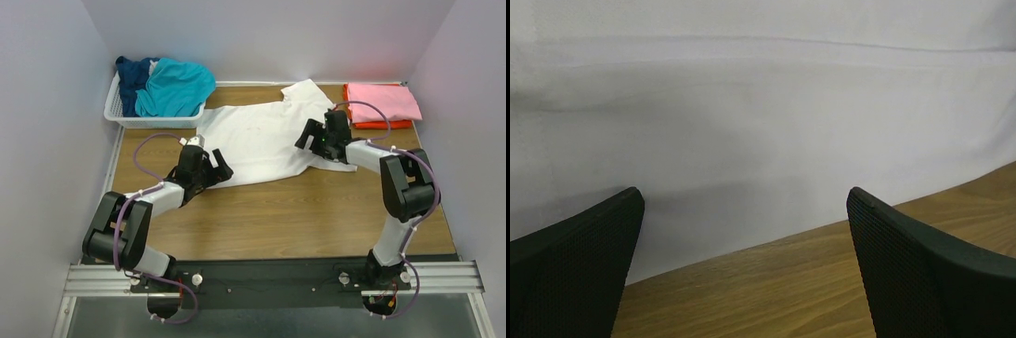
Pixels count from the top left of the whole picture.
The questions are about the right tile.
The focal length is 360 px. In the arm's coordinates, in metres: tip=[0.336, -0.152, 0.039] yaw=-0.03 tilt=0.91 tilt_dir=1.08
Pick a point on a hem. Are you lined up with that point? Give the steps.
Hem: at (755, 51)
Where the gripper would land if it went straight down: (717, 186)
Error right in the picture ≈ 0.019 m
Error up in the picture ≈ 0.065 m
Picture right, in the arm's axes = (cos(yaw), sin(yaw)) = (cos(-0.03), sin(-0.03)) = (1.000, -0.030)
Picture up, in the arm's axes = (-sin(yaw), cos(yaw)) = (0.030, 1.000)
Move = error right · picture right + error up · picture up = 0.019 · (1.000, -0.030) + 0.065 · (0.030, 1.000) = (0.021, 0.064) m
New position = tip + move = (0.336, -0.152) + (0.021, 0.064) = (0.357, -0.088) m
Distance to move = √(0.021² + 0.064²) = 0.067 m
Lined up (within 0.02 m)? 0.067 ≥ 0.02, so no
